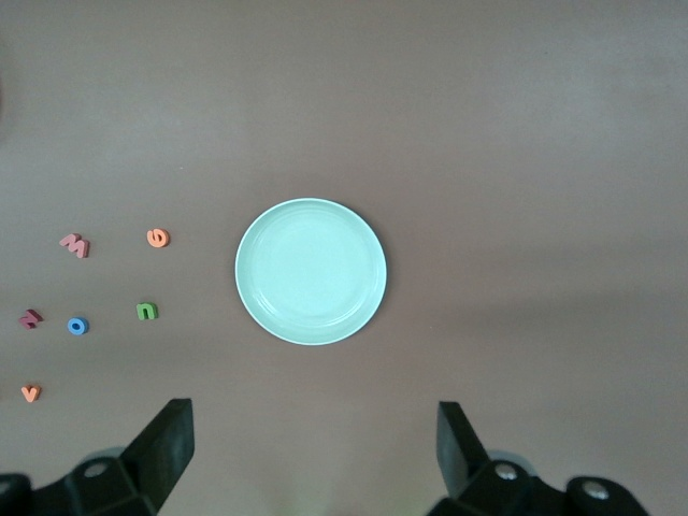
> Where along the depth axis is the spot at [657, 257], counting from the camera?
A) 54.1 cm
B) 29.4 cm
A)
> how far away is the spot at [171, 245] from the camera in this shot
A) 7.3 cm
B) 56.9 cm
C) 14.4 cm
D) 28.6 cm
B)
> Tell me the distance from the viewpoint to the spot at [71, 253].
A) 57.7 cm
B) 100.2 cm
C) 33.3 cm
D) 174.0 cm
A)
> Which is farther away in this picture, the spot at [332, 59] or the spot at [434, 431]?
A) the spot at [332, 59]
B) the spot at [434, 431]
B)
